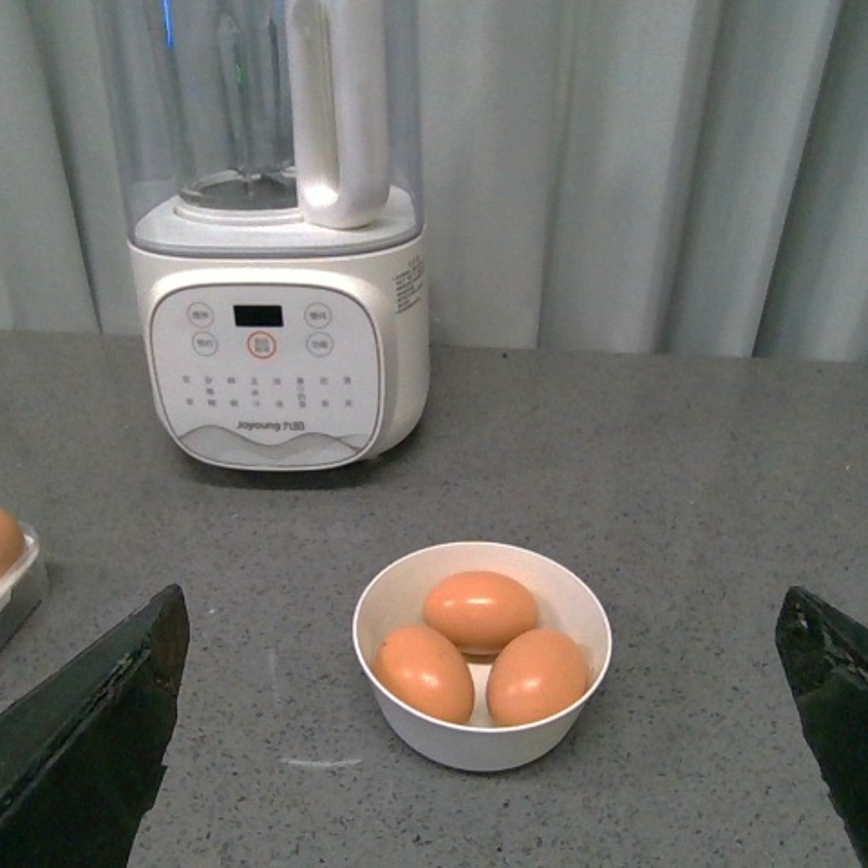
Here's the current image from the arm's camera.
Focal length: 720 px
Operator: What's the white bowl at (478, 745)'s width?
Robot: approximately 116 mm
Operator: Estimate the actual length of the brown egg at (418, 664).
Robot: approximately 48 mm
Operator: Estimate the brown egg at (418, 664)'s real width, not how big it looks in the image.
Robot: approximately 33 mm
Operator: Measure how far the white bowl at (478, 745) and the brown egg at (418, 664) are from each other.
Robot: approximately 43 mm
